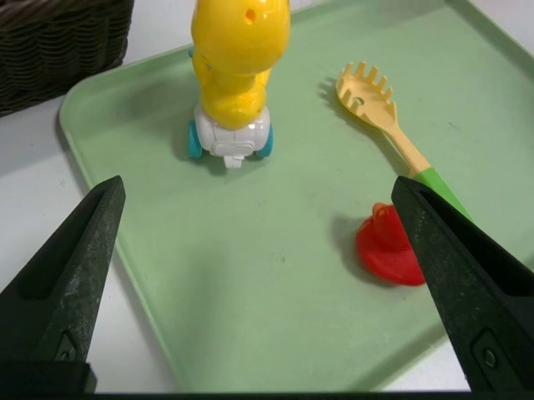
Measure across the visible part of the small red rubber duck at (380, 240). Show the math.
Physical size ≈ 4.4 cm
Edge pixels: (370, 216), (398, 284)
Size in the image = √((398 - 370)² + (284 - 216)²) = 74 px
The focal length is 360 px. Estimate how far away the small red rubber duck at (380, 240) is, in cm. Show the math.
Depth = focal length · physical size / size in the image = 360 · 4.4 / 74 = 21.4 cm
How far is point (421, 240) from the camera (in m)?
0.105
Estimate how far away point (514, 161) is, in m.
0.277
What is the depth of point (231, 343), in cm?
20.6
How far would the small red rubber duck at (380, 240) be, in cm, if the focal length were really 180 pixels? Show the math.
Depth = focal length · physical size / size in the image = 180 · 4.4 / 74 = 10.7 cm
